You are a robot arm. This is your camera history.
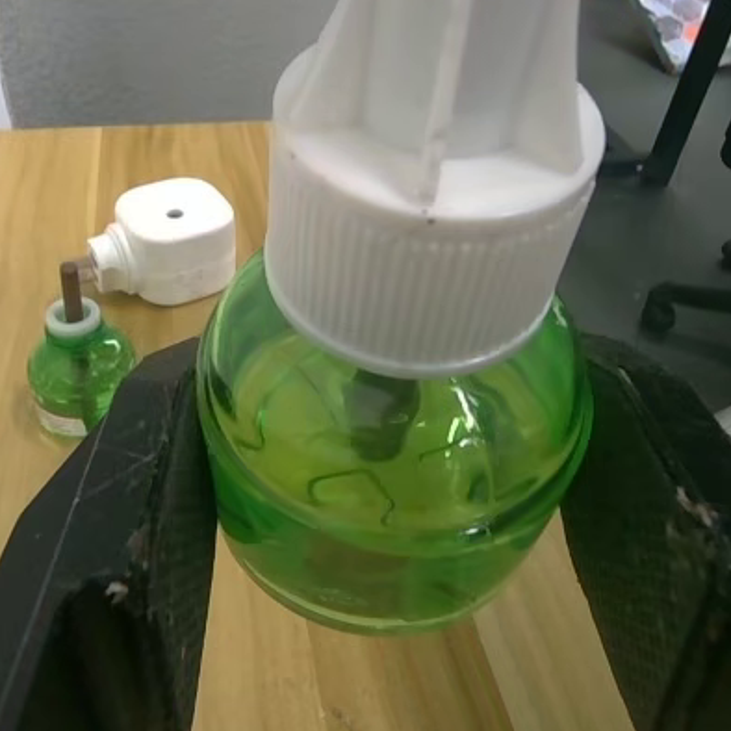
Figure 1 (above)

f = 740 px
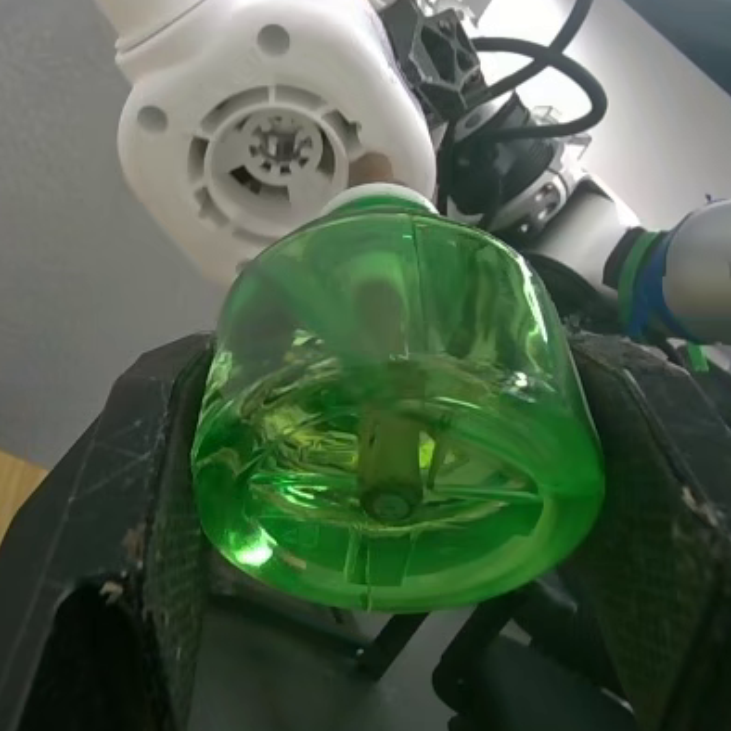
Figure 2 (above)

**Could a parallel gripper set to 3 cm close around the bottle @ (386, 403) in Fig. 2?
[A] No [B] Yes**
[A] No

